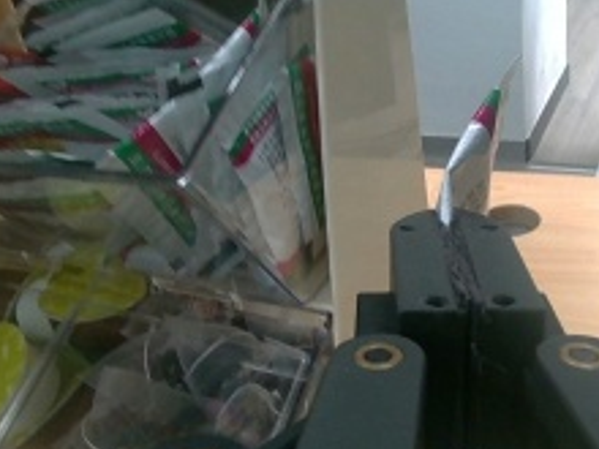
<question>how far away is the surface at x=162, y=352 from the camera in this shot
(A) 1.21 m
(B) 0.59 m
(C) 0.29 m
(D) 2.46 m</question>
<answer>C</answer>
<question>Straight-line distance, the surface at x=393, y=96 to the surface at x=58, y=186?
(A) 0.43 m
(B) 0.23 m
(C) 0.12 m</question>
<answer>C</answer>
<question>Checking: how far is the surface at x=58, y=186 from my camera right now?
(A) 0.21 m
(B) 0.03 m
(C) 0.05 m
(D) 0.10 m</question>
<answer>A</answer>
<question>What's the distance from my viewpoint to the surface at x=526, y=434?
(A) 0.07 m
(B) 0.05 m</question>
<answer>A</answer>
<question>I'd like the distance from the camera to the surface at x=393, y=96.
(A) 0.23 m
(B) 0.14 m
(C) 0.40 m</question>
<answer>A</answer>
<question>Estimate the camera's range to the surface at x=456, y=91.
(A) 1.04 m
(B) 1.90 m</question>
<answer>B</answer>
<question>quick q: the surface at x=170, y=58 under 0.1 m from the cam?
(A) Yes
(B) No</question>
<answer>B</answer>
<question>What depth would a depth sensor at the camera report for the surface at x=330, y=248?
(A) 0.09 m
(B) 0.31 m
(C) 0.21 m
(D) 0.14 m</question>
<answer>C</answer>
